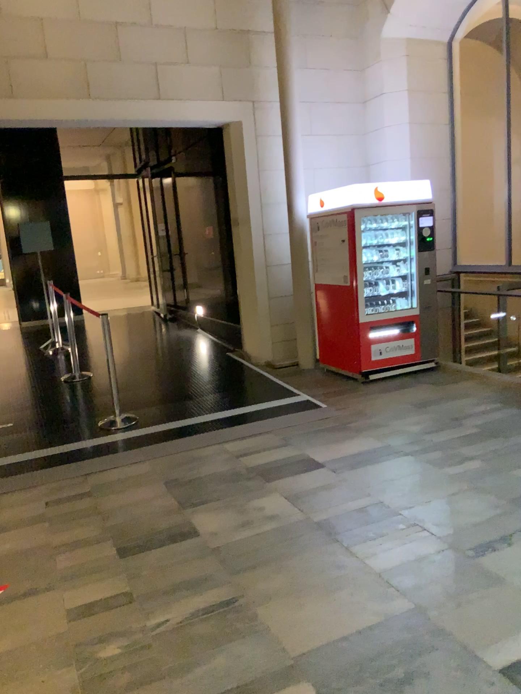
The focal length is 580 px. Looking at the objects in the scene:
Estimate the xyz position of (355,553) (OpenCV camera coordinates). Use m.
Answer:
(0.48, 1.06, 2.87)

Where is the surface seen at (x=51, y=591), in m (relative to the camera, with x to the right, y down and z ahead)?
(-1.00, 1.21, 2.77)

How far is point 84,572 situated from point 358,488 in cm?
167

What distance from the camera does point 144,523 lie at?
338 cm

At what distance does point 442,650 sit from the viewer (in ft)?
7.11

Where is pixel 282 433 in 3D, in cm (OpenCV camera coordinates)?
(19, 78, 474)

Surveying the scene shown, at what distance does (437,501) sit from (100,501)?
6.84 feet

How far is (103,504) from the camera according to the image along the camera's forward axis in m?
3.67

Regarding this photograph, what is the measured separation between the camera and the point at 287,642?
2.29 metres

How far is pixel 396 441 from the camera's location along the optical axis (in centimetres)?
433

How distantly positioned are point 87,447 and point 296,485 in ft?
6.42

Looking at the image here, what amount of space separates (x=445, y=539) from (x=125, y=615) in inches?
62.6

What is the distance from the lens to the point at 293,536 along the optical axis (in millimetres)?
3088

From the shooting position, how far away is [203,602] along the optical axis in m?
2.59

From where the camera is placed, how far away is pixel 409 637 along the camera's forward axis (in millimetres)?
2250

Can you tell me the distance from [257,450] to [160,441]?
35.1 inches

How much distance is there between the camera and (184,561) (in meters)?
2.94
